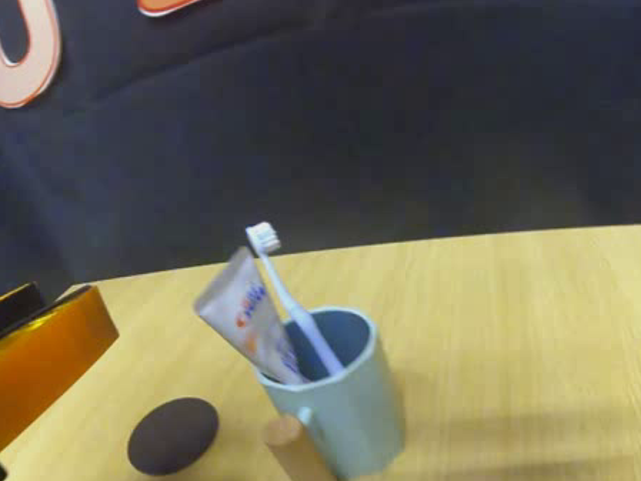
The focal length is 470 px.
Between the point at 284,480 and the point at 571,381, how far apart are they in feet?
0.73

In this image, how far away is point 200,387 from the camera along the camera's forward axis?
411 millimetres

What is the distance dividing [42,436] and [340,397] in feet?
1.37

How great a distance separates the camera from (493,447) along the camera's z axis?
250 mm

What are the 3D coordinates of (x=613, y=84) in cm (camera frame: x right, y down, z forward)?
(26.9, -18.6, 35.4)

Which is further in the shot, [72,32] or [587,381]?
[72,32]

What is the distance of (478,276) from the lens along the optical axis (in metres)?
0.43

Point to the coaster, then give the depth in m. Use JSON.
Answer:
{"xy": [173, 436], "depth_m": 0.357}

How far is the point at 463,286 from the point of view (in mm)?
425

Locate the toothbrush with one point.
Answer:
[281, 291]

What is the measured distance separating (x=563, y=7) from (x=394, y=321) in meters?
0.38

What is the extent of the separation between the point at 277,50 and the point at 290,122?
0.306 ft

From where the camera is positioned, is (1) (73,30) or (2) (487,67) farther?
(1) (73,30)

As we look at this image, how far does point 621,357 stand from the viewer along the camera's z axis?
27.7 cm

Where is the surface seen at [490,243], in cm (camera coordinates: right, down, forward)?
(18.6, 0.0, 48.2)

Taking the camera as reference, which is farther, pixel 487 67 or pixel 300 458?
pixel 487 67

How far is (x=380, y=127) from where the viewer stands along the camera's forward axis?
46.7cm

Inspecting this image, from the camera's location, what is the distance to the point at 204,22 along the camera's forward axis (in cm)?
44.0

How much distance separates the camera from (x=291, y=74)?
18.02 inches

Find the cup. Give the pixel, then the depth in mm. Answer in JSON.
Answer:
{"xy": [343, 397], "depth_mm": 230}
